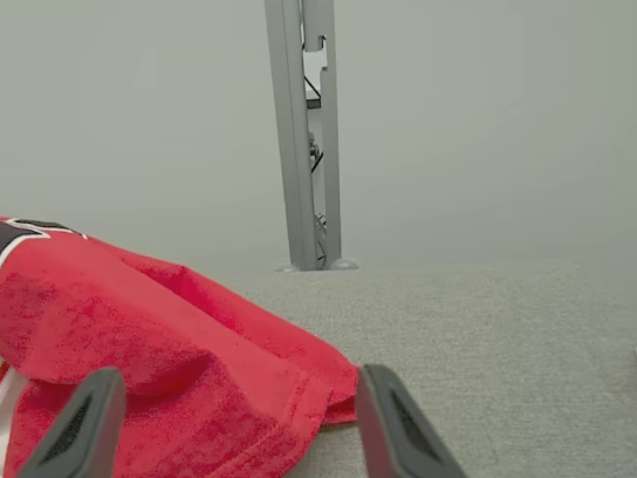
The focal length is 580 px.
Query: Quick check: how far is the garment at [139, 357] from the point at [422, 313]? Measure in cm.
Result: ~21.0 centimeters
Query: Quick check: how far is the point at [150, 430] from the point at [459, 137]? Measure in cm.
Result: ~53.7 centimeters
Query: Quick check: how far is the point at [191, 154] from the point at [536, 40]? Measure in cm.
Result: ~37.6 centimeters
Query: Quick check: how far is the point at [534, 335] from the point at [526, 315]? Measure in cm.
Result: ~2.5 centimeters
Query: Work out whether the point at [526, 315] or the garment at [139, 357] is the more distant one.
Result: The point at [526, 315]
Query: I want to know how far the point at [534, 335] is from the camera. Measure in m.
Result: ~0.334 meters
